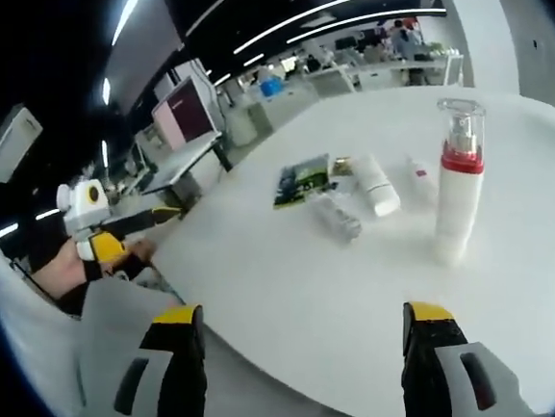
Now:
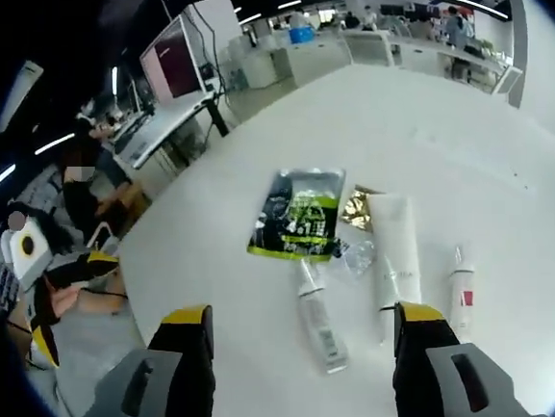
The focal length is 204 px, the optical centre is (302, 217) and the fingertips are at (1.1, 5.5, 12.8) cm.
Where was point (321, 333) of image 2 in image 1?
[336, 211]
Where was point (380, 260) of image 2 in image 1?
[360, 181]
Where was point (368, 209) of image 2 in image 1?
[347, 166]
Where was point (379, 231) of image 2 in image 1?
[356, 172]
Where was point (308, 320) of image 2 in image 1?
[324, 211]
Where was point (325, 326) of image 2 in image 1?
[337, 207]
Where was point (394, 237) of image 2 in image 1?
[366, 170]
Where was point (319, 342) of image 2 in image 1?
[335, 218]
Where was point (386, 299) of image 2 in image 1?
[372, 200]
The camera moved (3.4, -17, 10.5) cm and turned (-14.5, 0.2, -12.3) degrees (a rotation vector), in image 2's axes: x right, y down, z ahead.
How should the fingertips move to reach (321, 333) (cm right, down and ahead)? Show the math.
In image 1: (336, 211)
Lens distortion: too large to triangulate
Depth ≈ 16.4 cm
Right of the camera ≈ 1.8 cm
Down from the camera ≈ 10.6 cm
Offset = (right, down, depth) - fingertips = (1.8, 10.6, 16.4) - (1.1, 5.5, 12.8) = (0.7, 5.1, 3.6) cm
Between the fingers? no
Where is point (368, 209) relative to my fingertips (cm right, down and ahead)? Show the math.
In image 1: (347, 166)
Lens distortion: small
Corrected for the turn = (347, 166) rotated by (14.5, -0.2, 12.3) degrees = (367, 119)
Parallax in y = 119 - 209 = -90 px
Pixels from centre = 119 - 217 = -98 px
Depth = (focal length * move down - pixels from centre * move ahead) / parallax = (204 * (-17) - (-98) * 10.5) / (-90) = (-3468 - (-1029)) / (-90) = -2439 / (-90) = 27.1 cm
Right of the camera ≈ 9.2 cm
Down from the camera ≈ -1.1 cm
Offset = (right, down, depth) - fingertips = (9.2, -1.1, 27.1) - (1.1, 5.5, 12.8) = (8.1, -6.6, 14.3) cm
Between the fingers? no
